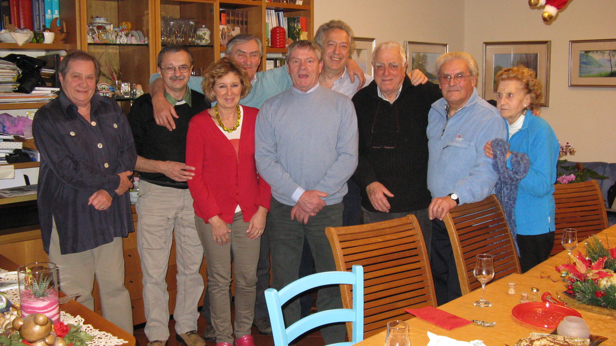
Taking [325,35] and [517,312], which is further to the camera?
[325,35]

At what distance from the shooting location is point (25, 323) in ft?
4.23

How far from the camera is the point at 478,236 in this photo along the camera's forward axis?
2250mm

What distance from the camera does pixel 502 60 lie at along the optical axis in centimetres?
561

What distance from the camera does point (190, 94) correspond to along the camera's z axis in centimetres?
278

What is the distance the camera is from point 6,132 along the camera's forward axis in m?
2.93

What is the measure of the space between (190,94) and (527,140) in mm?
1806

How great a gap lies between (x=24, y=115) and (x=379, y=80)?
2280 mm

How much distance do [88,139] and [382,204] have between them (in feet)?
5.02

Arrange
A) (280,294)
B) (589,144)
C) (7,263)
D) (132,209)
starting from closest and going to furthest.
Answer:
(280,294) < (7,263) < (132,209) < (589,144)

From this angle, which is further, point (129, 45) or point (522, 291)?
point (129, 45)

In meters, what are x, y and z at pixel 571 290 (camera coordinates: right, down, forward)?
(0.91, 0.41, 1.69)

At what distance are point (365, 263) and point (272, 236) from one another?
856 millimetres

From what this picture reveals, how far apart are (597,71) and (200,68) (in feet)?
12.7

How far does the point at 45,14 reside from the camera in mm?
2986

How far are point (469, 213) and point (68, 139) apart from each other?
1.93 m

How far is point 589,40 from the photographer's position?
4.92m

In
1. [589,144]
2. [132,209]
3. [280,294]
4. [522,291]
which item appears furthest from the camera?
[589,144]

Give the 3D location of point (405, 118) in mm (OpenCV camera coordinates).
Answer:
(534, -300, 2695)

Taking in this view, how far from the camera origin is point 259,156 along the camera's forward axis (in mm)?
2529

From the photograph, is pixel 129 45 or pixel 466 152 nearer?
pixel 466 152

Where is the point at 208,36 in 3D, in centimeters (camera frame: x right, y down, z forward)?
(-73, -99, 358)

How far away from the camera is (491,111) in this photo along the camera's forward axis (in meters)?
2.53
